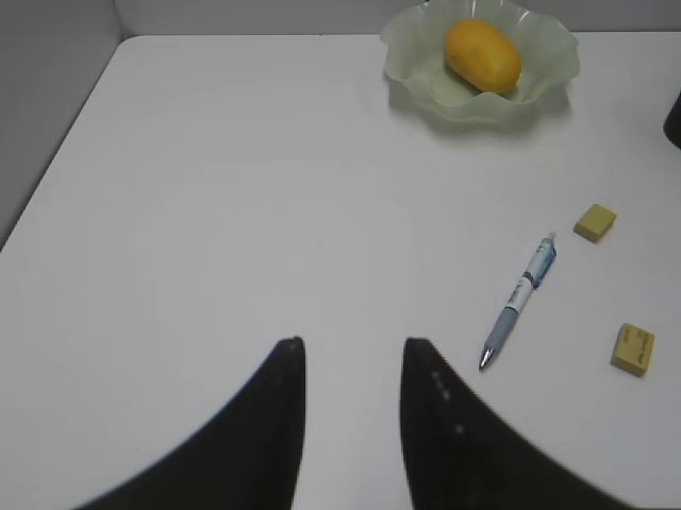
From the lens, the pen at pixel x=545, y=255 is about 43 cm away.
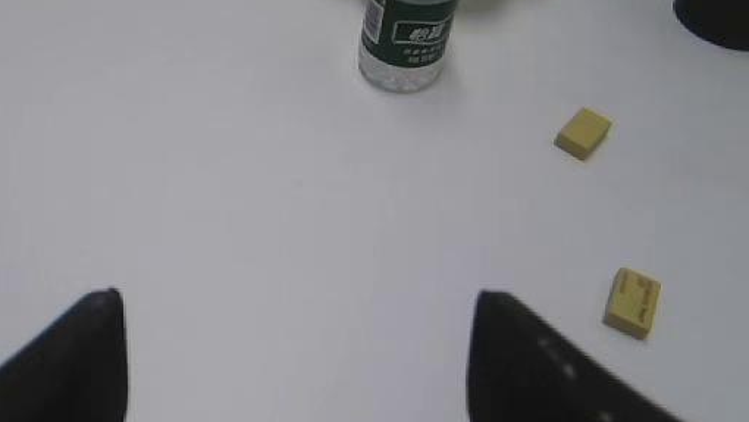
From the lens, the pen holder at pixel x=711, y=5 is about 53 cm away.
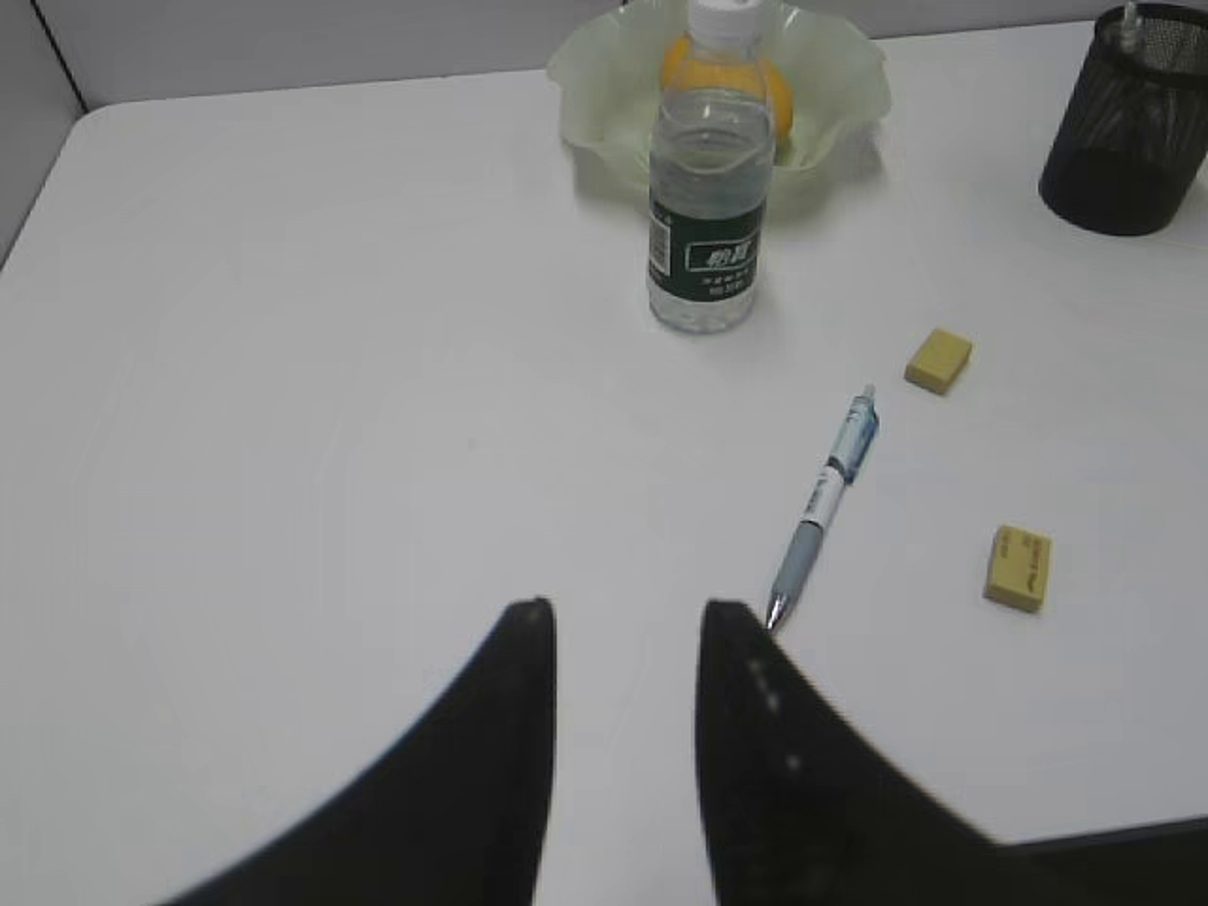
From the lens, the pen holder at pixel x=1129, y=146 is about 51 cm away.
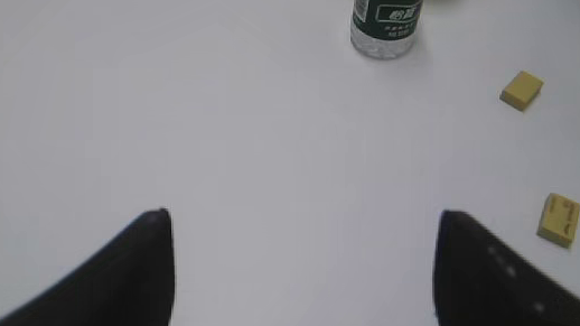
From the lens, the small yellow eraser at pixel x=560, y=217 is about 38 cm away.
